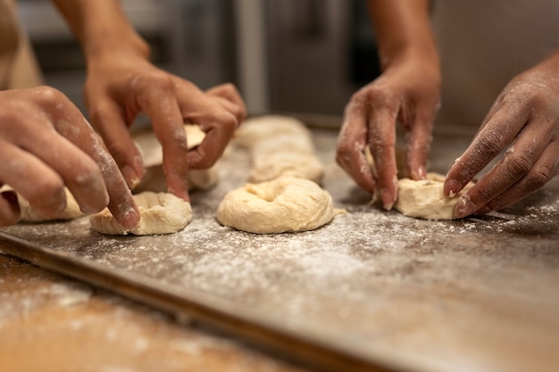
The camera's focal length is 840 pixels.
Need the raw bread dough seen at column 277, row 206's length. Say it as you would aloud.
Four inches.

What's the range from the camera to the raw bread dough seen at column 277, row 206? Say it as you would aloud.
Twenty-five inches.

